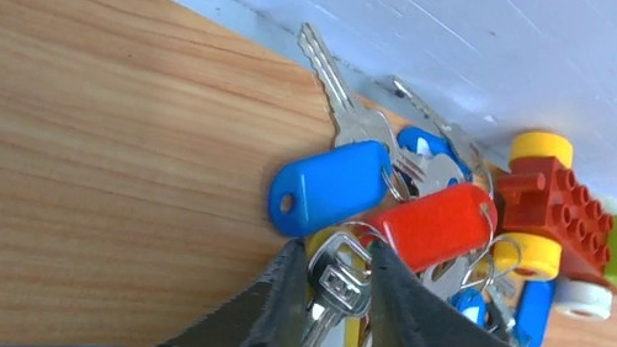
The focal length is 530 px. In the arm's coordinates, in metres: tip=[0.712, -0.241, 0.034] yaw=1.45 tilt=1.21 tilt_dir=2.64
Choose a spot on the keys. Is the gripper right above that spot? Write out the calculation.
Keys: pixel (437, 227)
Spot straight below the gripper: (335, 253)
Error right in the picture ~ 0.027 m
Error up in the picture ~ 0.008 m
Picture right, in the arm's axes = (cos(yaw), sin(yaw)) = (cos(1.45), sin(1.45)) = (0.121, 0.993)
Picture up, in the arm's axes = (-sin(yaw), cos(yaw)) = (-0.993, 0.121)
Move = error right * picture right + error up * picture up = 0.027 * (0.121, 0.993) + 0.008 * (-0.993, 0.121) = (-0.005, 0.028) m
Target = tip + move = (0.712, -0.241) + (-0.005, 0.028) = (0.707, -0.213) m
Distance to move = sqrt((-0.005)**2 + 0.028**2) = 0.028 m
Lined up (within 0.02 m)? 0.028 >= 0.02, so no
